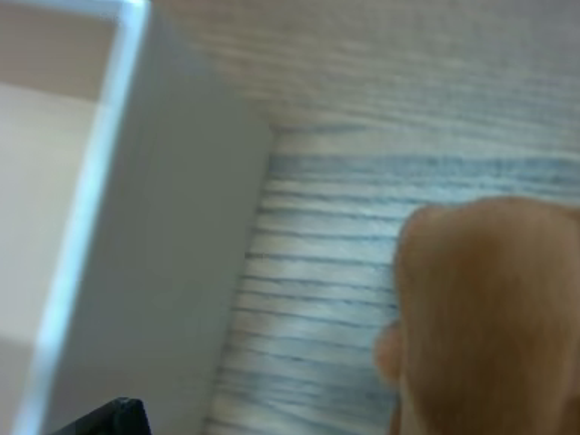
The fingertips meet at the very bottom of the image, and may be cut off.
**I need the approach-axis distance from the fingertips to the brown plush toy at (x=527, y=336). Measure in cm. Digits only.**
2.7

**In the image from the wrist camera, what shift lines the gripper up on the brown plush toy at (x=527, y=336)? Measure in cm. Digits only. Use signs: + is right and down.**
4.0, -0.3

